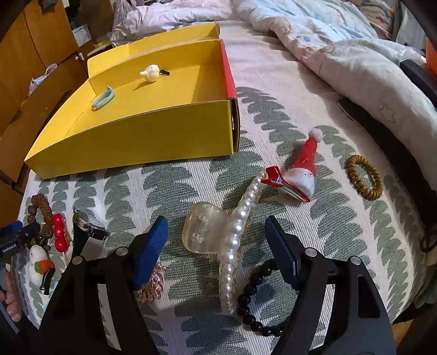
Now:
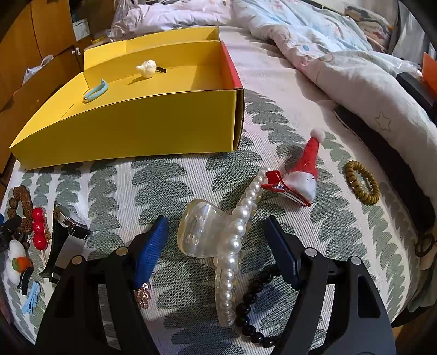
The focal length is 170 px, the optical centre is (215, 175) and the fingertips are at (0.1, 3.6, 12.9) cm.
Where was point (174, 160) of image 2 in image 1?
[180, 164]
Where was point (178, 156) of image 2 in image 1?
[183, 161]
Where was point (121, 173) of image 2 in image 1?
[133, 178]
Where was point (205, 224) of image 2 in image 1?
[208, 223]
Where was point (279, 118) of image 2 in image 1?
[280, 116]
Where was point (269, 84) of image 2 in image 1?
[271, 80]
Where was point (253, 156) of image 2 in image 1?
[254, 156]
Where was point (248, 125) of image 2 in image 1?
[249, 125]
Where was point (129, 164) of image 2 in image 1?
[140, 169]
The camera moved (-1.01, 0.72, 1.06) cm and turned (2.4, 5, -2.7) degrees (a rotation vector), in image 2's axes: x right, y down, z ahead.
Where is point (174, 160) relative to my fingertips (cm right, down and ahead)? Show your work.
In image 1: (180, 164)
Lens distortion: small
With the camera's turn undone = (180, 164) rotated by (-2.4, -5, 2.7) degrees = (165, 169)
Parallax in x = 165 - 174 = -9 px, too small to triangulate
Depth: about 13.6 cm
Right of the camera = (x - centre x) * depth / focal length = (174 - 215) * 13.6 / 170 = -3.3 cm
Down from the camera = (y - centre y) * depth / focal length = (160 - 175) * 13.6 / 170 = -1.2 cm
From the fingertips = (right, down, depth) - fingertips = (-3.3, -1.2, 13.6) - (0.1, 3.6, 12.9) = (-3.4, -4.8, 0.7) cm
Between the fingers? no
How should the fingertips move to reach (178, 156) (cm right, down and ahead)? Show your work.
In image 1: (183, 161)
Lens distortion: too large to triangulate
Depth: about 13.8 cm
Right of the camera = (x - centre x) * depth / focal length = (178 - 215) * 13.8 / 170 = -3.0 cm
Down from the camera = (y - centre y) * depth / focal length = (156 - 175) * 13.8 / 170 = -1.5 cm
From the fingertips = (right, down, depth) - fingertips = (-3.0, -1.5, 13.8) - (0.1, 3.6, 12.9) = (-3.1, -5.1, 0.9) cm
Between the fingers? no
